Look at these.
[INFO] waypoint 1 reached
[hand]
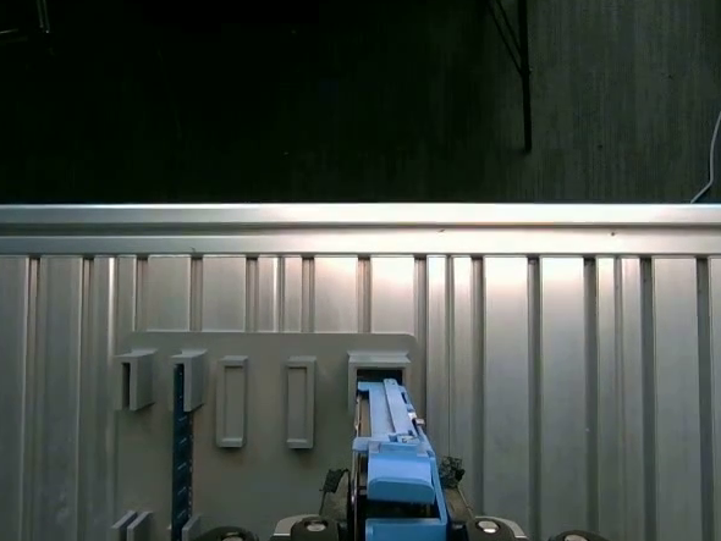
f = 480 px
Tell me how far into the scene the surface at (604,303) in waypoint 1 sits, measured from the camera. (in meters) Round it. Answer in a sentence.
The distance from the camera to the surface at (604,303) in waypoint 1 comes out to 0.34m.
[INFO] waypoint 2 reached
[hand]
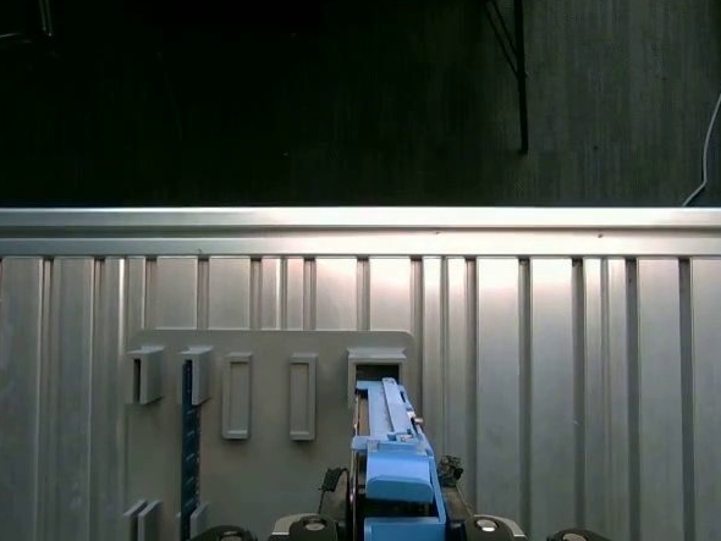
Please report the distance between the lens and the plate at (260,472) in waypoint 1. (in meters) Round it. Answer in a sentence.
The plate at (260,472) in waypoint 1 lies at roughly 0.32m from the camera.
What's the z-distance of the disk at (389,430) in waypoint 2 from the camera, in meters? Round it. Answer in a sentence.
In camera coordinates, the disk at (389,430) in waypoint 2 has a depth of 0.18m.
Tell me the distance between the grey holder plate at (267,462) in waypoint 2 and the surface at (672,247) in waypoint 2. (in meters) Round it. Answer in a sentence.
The straight-line distance between the grey holder plate at (267,462) in waypoint 2 and the surface at (672,247) in waypoint 2 is 0.34m.
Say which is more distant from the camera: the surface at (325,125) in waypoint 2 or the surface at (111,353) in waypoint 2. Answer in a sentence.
Depth comparison of the surface at (325,125) in waypoint 2 and the surface at (111,353) in waypoint 2: the farther is the surface at (325,125) in waypoint 2.
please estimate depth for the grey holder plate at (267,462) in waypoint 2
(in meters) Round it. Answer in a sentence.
The range from the camera to the grey holder plate at (267,462) in waypoint 2 is 0.34m.
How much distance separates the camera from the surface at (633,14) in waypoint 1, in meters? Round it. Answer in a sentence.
From the lens, the surface at (633,14) in waypoint 1 is about 1.14m away.
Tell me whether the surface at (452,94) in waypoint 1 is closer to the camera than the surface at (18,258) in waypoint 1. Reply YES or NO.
NO
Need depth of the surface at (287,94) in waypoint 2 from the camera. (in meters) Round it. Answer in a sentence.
The depth at the surface at (287,94) in waypoint 2 is 1.15m.
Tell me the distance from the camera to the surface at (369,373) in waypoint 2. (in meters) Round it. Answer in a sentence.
From where the picture was taken, the surface at (369,373) in waypoint 2 is about 0.33m away.
